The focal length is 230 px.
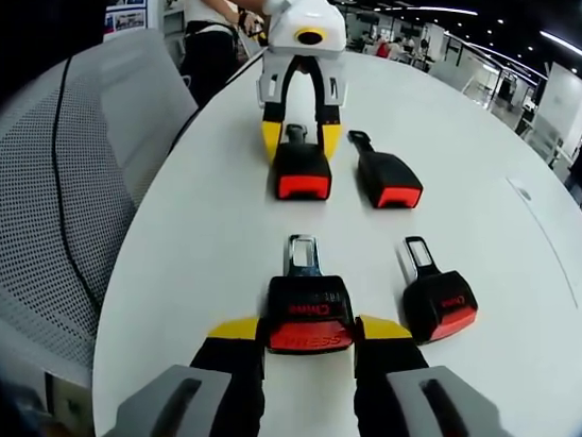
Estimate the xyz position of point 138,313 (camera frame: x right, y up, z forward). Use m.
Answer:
(-0.116, -0.070, 0.130)

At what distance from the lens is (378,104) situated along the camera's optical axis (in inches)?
17.05

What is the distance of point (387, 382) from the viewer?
2.10 inches

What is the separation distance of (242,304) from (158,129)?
281 millimetres

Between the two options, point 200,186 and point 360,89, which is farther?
point 360,89

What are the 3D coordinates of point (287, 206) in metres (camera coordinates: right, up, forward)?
(-0.004, 0.011, 0.215)

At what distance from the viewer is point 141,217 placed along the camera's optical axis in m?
0.194

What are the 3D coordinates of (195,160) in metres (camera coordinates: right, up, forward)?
(-0.122, 0.075, 0.264)

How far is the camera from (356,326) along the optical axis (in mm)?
113

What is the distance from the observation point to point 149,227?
18.7 cm

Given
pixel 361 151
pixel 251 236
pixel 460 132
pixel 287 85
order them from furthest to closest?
pixel 460 132
pixel 361 151
pixel 287 85
pixel 251 236

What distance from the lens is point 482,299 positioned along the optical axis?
148mm

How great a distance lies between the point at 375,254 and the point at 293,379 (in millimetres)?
120

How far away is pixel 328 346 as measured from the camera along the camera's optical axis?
11.1 centimetres

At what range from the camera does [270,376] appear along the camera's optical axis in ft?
0.371

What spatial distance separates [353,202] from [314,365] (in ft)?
0.522

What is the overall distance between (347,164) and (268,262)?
0.168 metres

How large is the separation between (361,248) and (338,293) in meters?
0.068

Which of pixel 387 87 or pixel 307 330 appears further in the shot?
pixel 387 87

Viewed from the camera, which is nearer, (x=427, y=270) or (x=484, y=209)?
(x=427, y=270)

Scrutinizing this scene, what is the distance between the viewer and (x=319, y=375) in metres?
0.115

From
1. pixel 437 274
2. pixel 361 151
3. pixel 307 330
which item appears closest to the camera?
pixel 307 330

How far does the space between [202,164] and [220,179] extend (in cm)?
4.4
